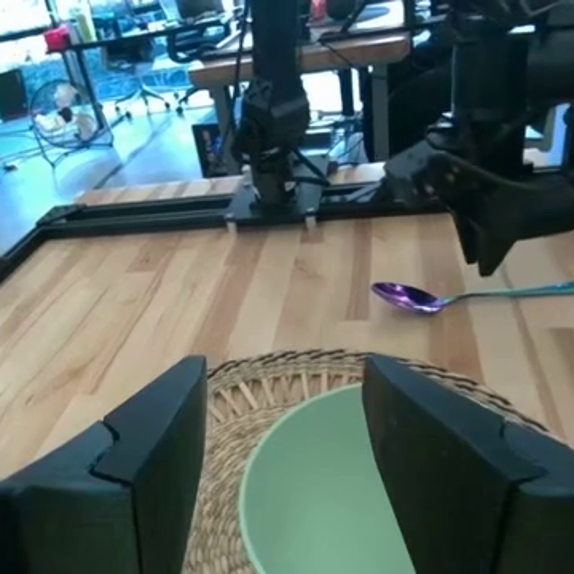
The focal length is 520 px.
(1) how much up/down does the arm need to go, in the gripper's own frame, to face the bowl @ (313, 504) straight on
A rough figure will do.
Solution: down by 7 inches
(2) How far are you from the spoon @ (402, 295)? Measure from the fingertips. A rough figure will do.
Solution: 17 inches
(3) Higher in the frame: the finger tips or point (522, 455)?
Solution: the finger tips
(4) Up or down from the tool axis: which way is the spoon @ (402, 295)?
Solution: down
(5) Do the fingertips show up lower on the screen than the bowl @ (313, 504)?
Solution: no
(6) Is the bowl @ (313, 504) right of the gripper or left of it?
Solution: right
